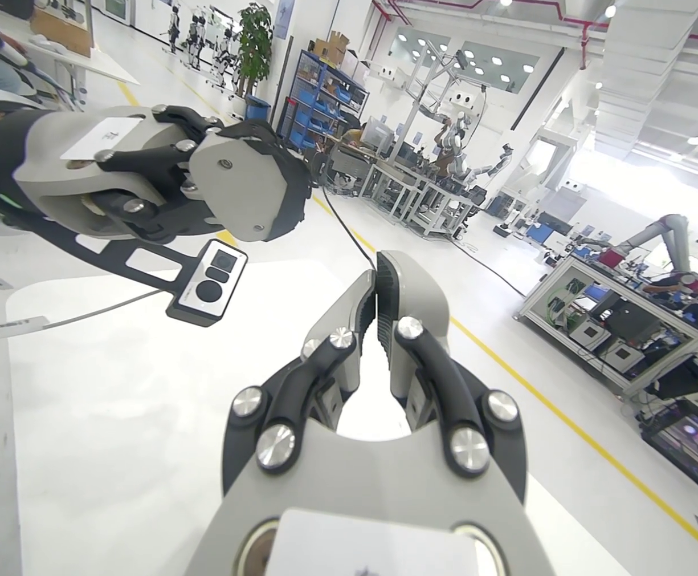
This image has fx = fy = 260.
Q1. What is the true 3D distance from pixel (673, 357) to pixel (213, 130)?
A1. Somewhere around 3605 millimetres.

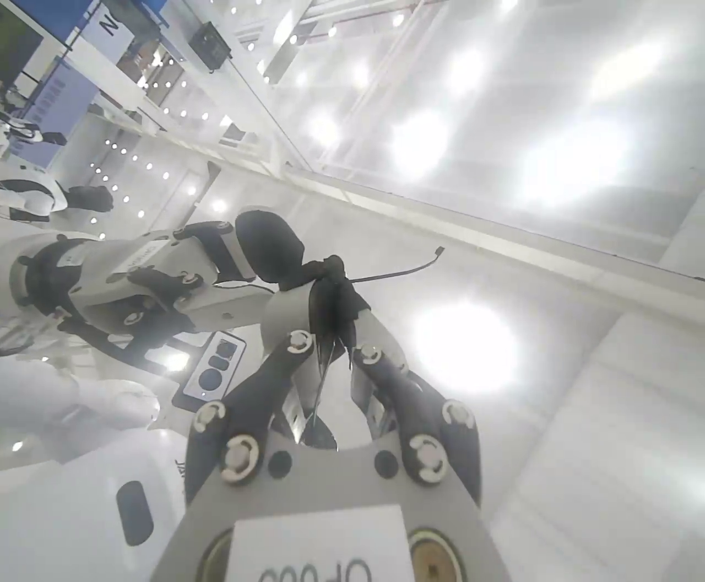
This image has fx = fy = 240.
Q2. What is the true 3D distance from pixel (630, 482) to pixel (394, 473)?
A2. Somewhere around 2034 millimetres.

